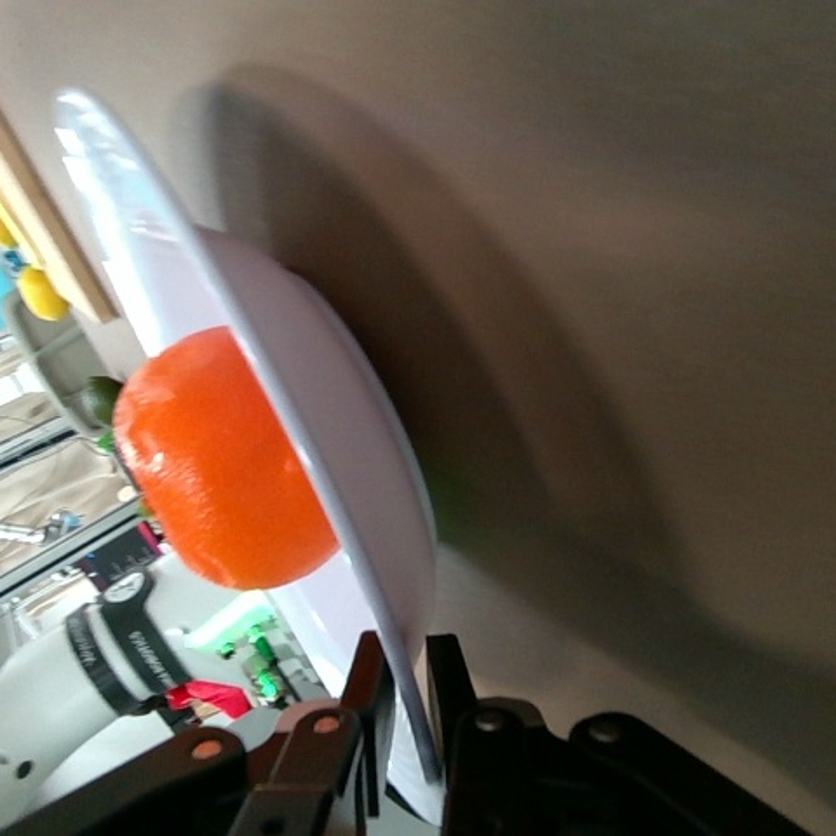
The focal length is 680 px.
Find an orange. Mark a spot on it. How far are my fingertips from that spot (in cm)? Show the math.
Where the fingertips would meet: pixel (416, 666), depth ≈ 16.4 cm
Orange: pixel (215, 460), depth ≈ 15.4 cm
Ahead = object depth − fingertip depth = 15.4 − 16.4 = -1.0 cm
Right of the fingertips ≈ -4.5 cm
Down from the fingertips ≈ -5.1 cm
Total distance = √(ahead² + right² + down²) = √((-1.0)² + (-4.5)² + (-5.1)²) = 6.9 cm
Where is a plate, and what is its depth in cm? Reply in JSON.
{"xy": [337, 438], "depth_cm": 12.2}
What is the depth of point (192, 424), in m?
0.155
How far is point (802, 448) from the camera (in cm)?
8.3
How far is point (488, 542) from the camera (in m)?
0.175
